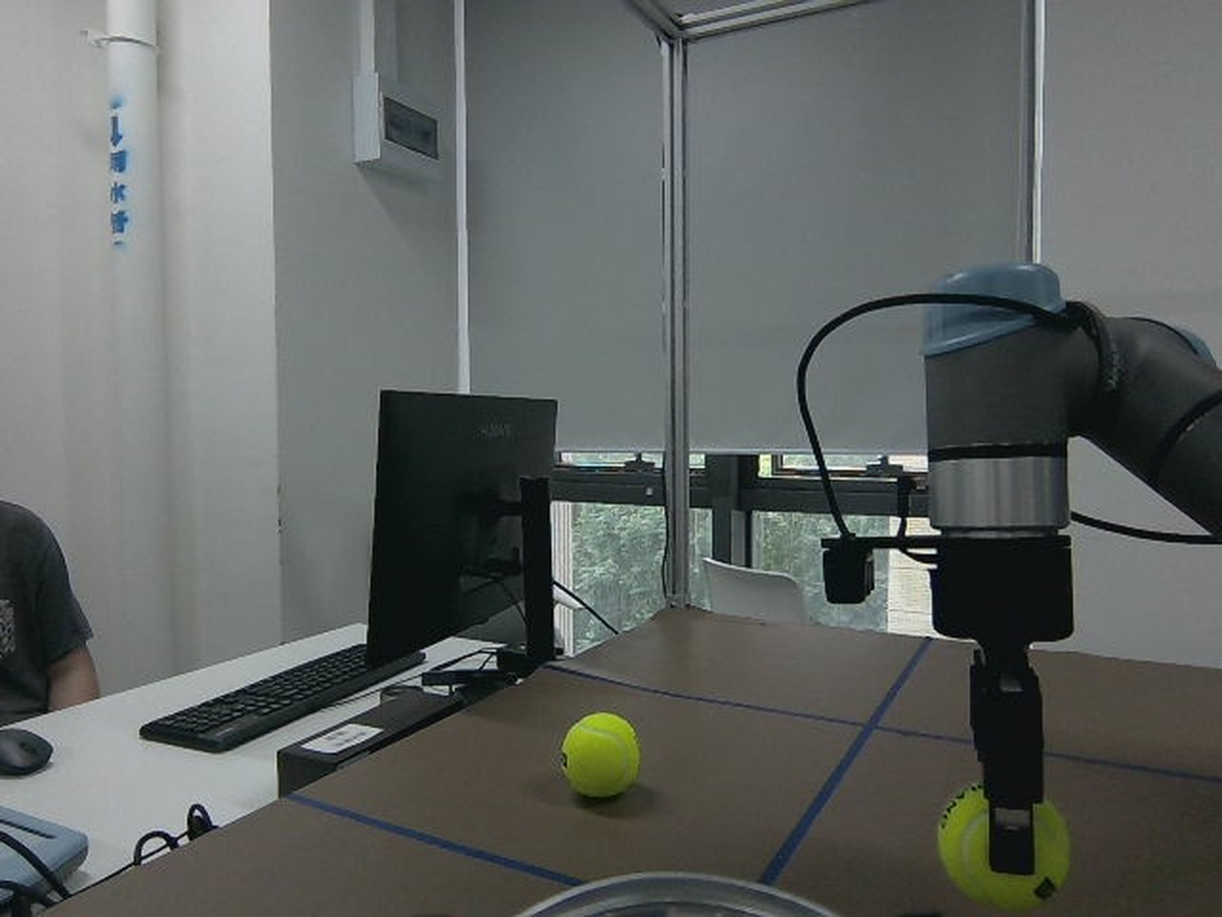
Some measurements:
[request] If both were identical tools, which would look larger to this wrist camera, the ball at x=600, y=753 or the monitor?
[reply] the ball
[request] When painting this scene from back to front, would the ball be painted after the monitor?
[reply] yes
